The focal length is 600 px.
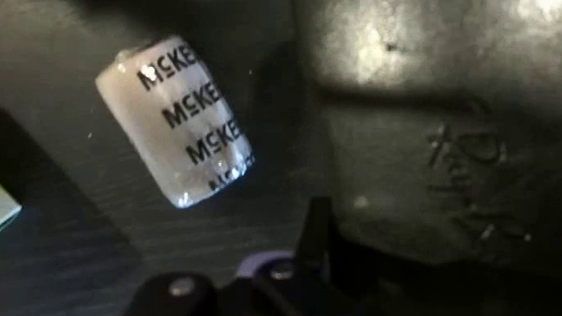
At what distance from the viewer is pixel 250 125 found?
0.343 meters

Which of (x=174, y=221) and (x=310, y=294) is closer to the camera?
(x=310, y=294)

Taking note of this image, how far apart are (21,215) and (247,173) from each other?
140 mm

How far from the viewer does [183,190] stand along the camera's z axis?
1.010 ft

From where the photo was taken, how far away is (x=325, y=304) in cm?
10.2

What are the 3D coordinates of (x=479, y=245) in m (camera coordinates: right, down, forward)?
(0.046, 0.020, 0.134)

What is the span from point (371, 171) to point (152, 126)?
18.4cm

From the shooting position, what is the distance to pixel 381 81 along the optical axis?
131 mm

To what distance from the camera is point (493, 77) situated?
12.4 centimetres

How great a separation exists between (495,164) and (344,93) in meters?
0.037

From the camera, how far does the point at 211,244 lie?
0.368 m

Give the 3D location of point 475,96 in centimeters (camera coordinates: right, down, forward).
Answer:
(4.2, -1.3, 12.6)

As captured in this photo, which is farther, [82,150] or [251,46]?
[82,150]

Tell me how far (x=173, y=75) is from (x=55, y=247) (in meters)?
0.152

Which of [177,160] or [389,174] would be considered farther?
[177,160]

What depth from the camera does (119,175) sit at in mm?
364

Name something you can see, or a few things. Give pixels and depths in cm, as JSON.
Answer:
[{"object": "roll", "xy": [178, 119], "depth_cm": 29.9}, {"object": "computer mouse", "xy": [465, 67], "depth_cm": 12.5}]

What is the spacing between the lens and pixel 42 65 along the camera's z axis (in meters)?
0.351
